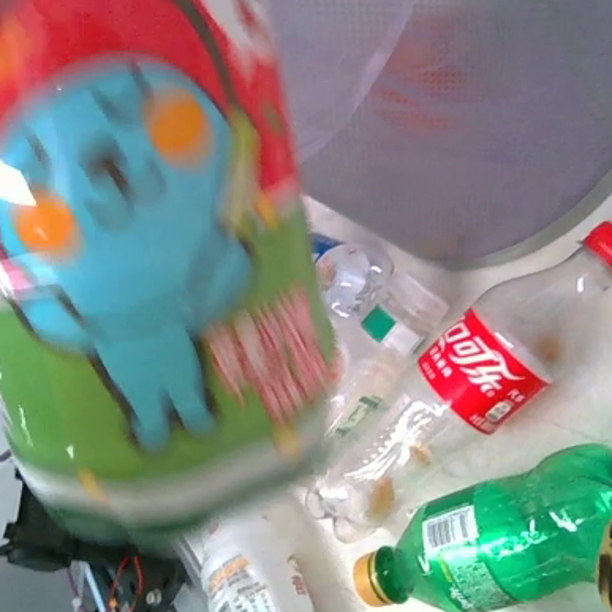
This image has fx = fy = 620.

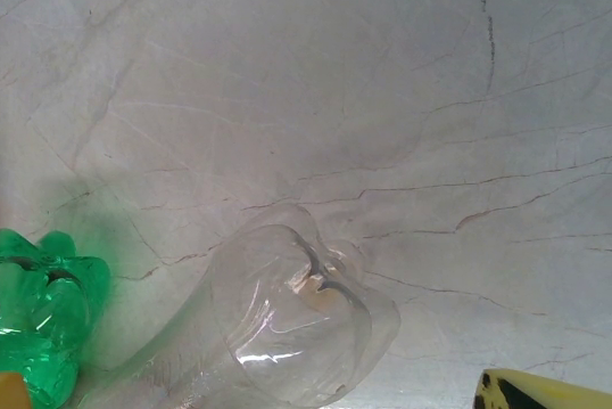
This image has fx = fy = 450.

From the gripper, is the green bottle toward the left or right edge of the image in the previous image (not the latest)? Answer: Right
